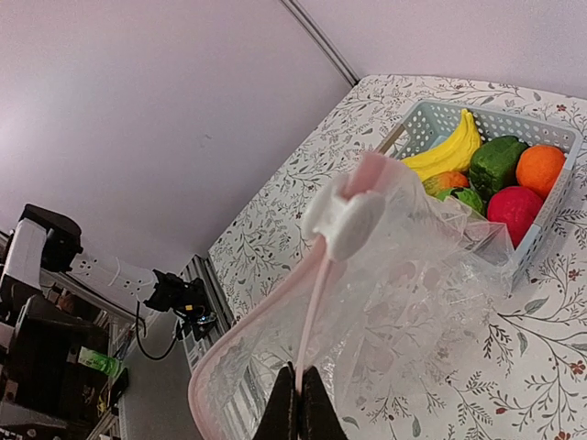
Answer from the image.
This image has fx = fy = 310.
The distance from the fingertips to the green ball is 0.32 m.
